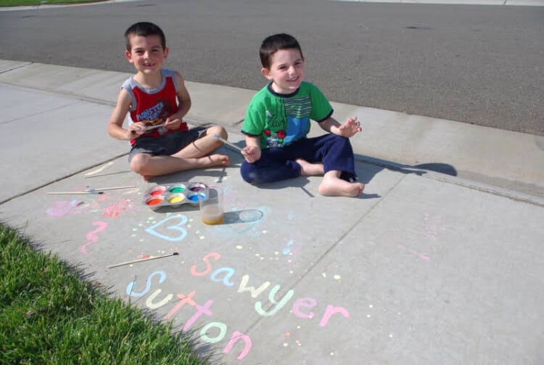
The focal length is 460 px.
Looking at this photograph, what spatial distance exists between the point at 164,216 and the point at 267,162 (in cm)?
77

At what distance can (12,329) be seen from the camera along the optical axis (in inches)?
73.9

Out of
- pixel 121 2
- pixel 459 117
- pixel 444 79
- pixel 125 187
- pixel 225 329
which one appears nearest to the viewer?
pixel 225 329

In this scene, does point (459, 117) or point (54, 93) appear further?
point (54, 93)

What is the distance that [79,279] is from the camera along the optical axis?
7.27ft

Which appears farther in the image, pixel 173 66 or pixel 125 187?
pixel 173 66

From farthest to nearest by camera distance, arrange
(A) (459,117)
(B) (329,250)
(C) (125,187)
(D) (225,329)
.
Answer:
(A) (459,117) → (C) (125,187) → (B) (329,250) → (D) (225,329)

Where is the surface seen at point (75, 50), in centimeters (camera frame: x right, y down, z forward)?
(-391, -262, 920)

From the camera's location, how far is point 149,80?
3373mm

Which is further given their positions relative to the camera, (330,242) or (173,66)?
(173,66)

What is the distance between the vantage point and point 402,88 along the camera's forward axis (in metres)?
5.22

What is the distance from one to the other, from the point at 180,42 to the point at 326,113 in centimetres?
696

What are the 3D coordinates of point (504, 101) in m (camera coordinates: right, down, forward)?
(2.36, -0.82, 4.70)

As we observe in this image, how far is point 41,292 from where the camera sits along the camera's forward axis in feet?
6.83

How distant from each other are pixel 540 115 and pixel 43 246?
421 centimetres

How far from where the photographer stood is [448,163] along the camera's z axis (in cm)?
344

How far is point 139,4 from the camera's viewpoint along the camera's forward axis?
65.2ft

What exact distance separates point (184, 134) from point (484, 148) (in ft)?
7.68

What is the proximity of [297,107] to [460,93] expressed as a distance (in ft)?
8.68

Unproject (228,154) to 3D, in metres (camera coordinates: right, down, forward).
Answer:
(-0.35, -0.23, 3.70)

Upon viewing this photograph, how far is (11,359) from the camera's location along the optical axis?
1.74 meters

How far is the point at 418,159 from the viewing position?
353cm

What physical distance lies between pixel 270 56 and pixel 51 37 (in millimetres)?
10382
